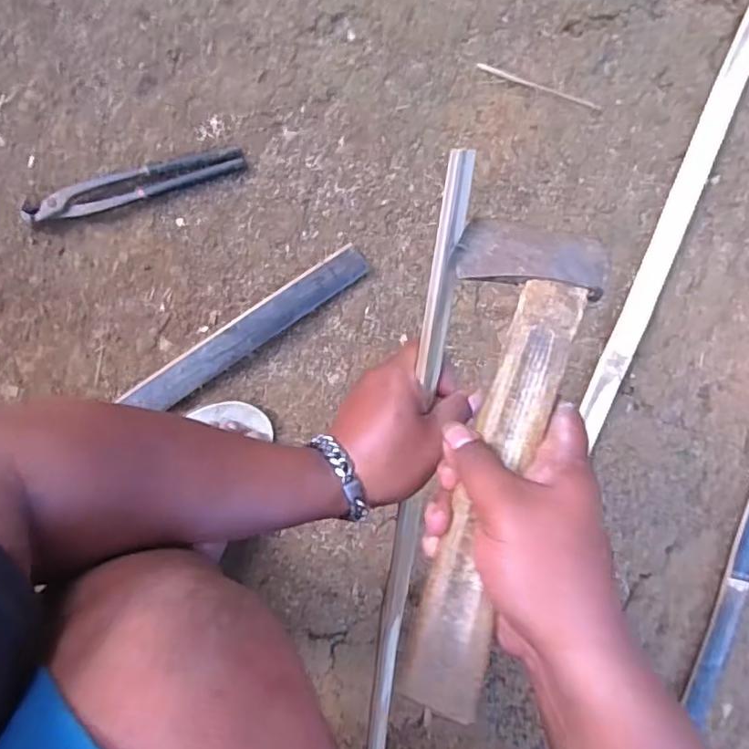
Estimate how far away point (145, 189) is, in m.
0.578
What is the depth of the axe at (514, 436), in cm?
33.7
